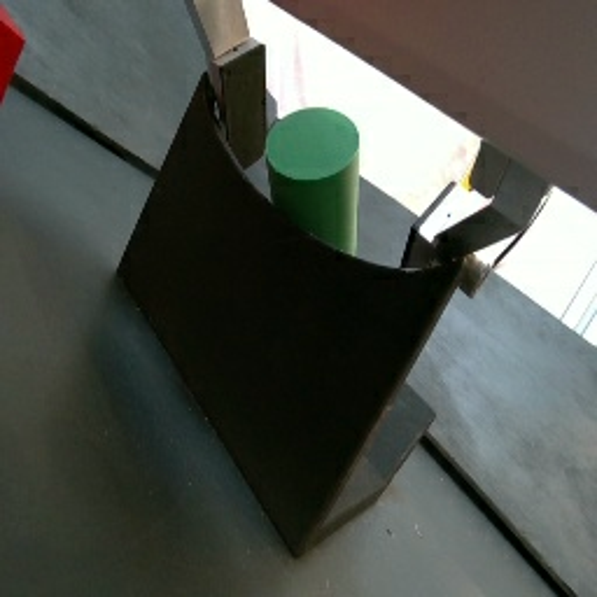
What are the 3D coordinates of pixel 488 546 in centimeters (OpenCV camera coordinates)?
(12.1, 11.3, 22.2)

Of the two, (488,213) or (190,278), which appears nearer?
(488,213)

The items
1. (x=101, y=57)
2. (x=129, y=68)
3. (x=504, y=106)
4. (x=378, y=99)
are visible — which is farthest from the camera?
(x=378, y=99)

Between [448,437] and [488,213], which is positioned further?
[448,437]

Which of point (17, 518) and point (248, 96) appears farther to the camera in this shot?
point (248, 96)

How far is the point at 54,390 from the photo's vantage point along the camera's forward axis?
8.9cm

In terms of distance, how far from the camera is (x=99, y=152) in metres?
0.310

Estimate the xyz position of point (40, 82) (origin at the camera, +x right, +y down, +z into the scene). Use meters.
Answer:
(-0.200, -0.131, 0.288)

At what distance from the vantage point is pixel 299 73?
2.281ft

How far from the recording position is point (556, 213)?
47.8 cm

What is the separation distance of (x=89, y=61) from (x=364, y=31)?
0.341 metres

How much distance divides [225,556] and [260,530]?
0.016m

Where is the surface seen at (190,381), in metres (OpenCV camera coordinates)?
(-0.036, 0.022, 0.131)

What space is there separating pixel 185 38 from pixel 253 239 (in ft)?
1.301

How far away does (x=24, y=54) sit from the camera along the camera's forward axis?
280 millimetres

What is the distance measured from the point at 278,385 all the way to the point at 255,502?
0.087 feet

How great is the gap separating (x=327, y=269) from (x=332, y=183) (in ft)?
0.073

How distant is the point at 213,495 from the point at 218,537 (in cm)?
1.1

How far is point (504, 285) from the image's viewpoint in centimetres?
39.9

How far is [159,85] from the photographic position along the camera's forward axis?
1.290 ft

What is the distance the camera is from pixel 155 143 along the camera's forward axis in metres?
0.382

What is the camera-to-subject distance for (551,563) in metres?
0.248

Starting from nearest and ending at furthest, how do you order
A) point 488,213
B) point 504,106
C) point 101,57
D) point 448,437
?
1. point 504,106
2. point 488,213
3. point 448,437
4. point 101,57
